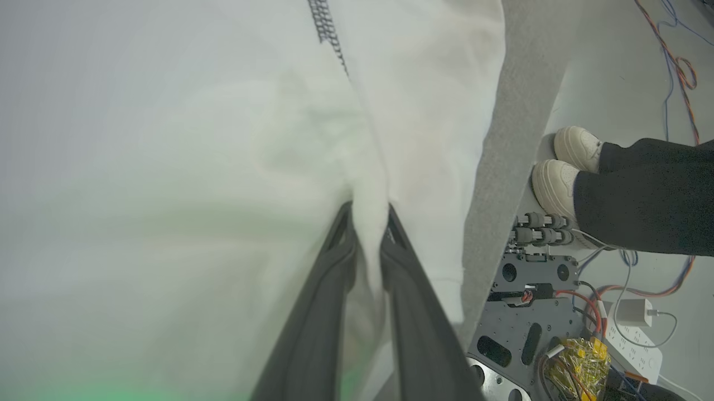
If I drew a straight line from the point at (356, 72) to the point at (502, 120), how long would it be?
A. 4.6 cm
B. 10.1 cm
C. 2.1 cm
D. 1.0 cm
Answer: B
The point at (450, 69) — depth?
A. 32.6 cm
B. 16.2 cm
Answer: B
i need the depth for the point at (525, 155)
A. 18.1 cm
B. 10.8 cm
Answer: A
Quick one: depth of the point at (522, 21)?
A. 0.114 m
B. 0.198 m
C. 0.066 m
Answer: B
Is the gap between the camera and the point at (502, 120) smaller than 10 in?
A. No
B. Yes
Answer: B
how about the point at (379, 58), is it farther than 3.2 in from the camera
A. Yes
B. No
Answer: A
